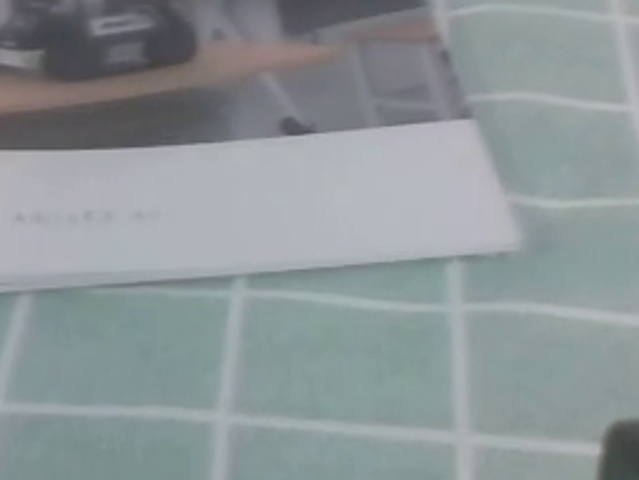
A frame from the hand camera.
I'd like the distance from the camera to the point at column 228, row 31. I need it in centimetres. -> 39.1 centimetres
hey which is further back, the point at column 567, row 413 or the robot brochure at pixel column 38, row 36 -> The robot brochure at pixel column 38, row 36
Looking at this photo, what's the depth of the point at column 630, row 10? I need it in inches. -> 16.1 inches
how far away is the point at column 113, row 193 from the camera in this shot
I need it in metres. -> 0.338 metres
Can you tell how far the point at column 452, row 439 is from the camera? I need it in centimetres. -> 28.9 centimetres
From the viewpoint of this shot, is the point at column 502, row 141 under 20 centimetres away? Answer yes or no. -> No
